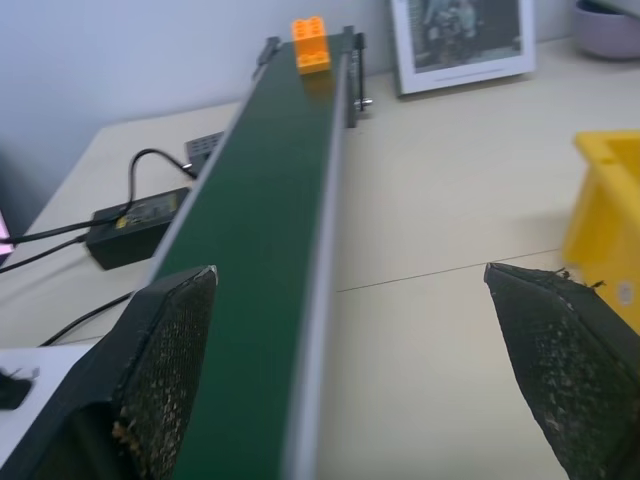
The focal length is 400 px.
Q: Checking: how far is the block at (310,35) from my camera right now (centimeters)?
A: approximately 39.0 cm
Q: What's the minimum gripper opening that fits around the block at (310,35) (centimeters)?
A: approximately 3.3 cm
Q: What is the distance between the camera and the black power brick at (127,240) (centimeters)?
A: approximately 33.0 cm
